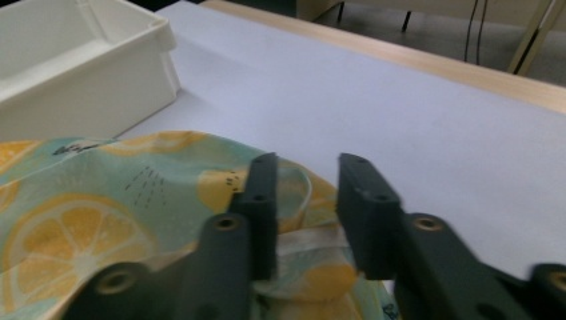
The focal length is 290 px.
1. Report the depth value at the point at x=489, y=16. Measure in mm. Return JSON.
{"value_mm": 1104}
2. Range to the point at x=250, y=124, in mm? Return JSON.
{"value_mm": 272}
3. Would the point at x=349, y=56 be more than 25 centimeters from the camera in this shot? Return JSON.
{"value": true}
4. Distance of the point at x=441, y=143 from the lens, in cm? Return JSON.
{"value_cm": 22}
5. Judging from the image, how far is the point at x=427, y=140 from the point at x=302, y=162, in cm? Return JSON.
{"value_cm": 10}
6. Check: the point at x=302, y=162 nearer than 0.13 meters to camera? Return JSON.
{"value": false}
